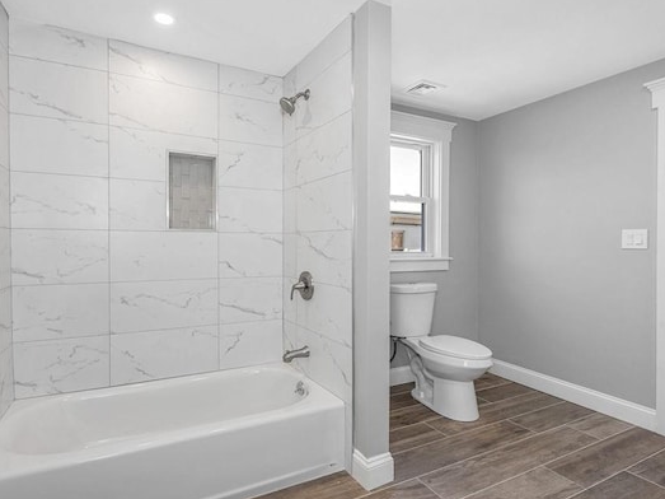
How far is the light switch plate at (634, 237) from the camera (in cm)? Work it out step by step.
Endpoints: (620, 239), (648, 239)
True size ≈ 17.8 cm
Apparent size = 648 − 620 = 28 px
Focal length ≈ 380 px
Distance = focal length × true size / apparent size = 380 × 17.8 / 28 = 241.6 cm
